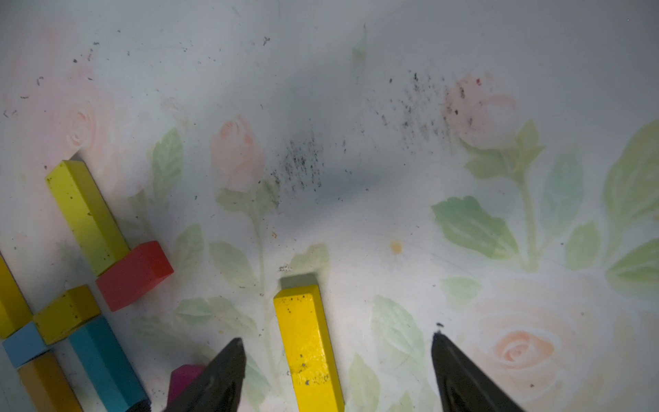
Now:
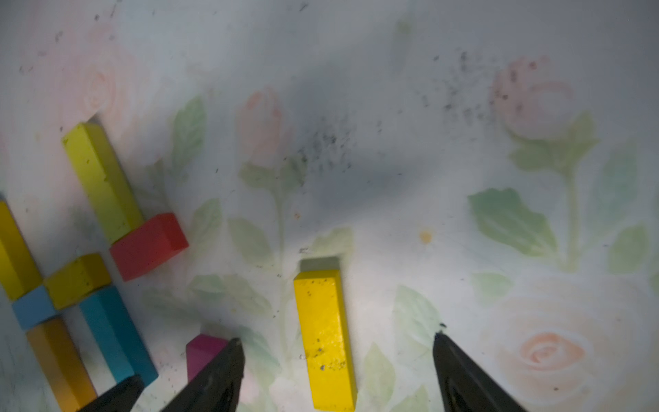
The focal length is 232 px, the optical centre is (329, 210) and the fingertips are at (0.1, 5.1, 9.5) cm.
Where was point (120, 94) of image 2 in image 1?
[101, 131]
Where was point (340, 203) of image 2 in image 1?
[313, 220]
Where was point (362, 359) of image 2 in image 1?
[347, 370]
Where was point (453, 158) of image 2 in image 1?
[415, 171]
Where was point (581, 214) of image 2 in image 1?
[536, 216]
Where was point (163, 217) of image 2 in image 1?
[147, 246]
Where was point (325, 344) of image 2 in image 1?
[308, 359]
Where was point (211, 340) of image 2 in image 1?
[193, 367]
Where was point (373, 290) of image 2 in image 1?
[351, 302]
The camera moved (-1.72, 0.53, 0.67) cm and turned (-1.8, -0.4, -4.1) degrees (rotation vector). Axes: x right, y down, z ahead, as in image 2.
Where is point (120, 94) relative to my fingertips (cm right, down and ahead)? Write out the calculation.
In image 1: (101, 131)
Lens distortion: small, but non-square pixels can throw off triangulation
Depth by eye ≈ 18.7 cm
Right of the camera ≈ -16.9 cm
Down from the camera ≈ -8.7 cm
From the fingertips = (right, down, depth) - fingertips = (-16.9, -8.7, 18.7) - (0.1, 5.1, 9.5) = (-17.0, -13.8, 9.2) cm
Would the fingertips close on that exact spot? no
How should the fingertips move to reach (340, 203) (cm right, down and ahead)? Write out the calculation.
In image 1: (313, 220)
Lens distortion: small
Without the rotation = (313, 220) rotated by (1.8, 0.4, 4.1) degrees = (314, 212)
Disparity in x = 314 - 340 = -26 px
Pixels from centre = 314 - 329 = -15 px
Depth = (focal length × move right - pixels from centre × move ahead) / disparity = (232 × (-1.72) - (-15) × 0.67) / (-26) = (-399.04 - (-10.05)) / (-26) = -388.99 / (-26) = 15.0 cm
Right of the camera = (x - centre x) × depth / focal length = (340 - 329) × 15.0 / 232 = 0.7 cm
Down from the camera = (y - centre y) × depth / focal length = (203 - 210) × 15.0 / 232 = -0.5 cm
From the fingertips = (right, down, depth) - fingertips = (0.7, -0.5, 15.0) - (0.1, 5.1, 9.5) = (0.6, -5.6, 5.5) cm
Would the fingertips close on that exact spot? no
